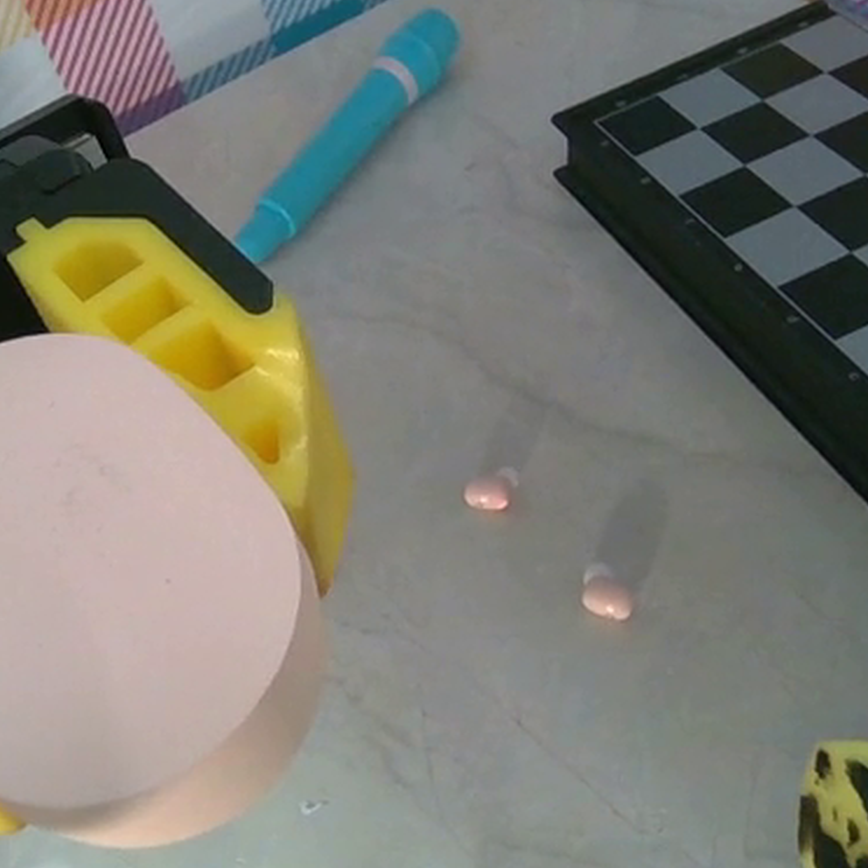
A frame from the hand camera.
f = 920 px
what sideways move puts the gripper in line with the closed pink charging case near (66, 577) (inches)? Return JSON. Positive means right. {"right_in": -1.0}
